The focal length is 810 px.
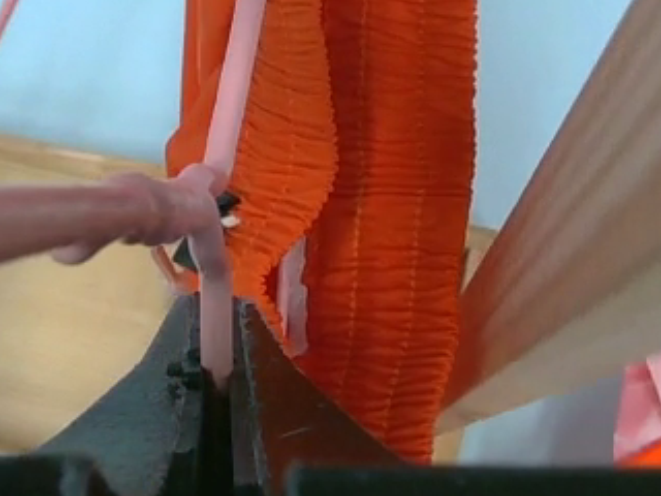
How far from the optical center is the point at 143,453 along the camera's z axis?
0.258ft

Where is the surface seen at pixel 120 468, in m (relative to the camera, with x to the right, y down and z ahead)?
(-0.019, 0.020, 0.073)

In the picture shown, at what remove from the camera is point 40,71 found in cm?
66.2

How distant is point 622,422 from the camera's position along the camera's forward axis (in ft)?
1.503

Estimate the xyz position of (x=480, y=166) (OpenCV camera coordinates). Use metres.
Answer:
(0.110, -0.062, 0.622)

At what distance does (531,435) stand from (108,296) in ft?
1.039

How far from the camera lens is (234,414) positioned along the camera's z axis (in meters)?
0.093

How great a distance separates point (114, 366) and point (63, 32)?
297mm

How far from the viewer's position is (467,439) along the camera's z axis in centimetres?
57.0

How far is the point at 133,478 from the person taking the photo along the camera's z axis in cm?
7.0

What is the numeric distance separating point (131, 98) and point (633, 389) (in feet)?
1.400

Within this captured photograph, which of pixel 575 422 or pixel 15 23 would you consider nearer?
pixel 575 422

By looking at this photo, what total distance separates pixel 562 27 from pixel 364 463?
628mm

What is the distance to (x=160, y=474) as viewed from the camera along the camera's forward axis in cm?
7.1

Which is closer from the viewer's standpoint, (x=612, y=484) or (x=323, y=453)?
(x=612, y=484)

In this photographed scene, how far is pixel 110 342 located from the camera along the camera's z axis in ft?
1.944

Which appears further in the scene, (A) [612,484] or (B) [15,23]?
(B) [15,23]
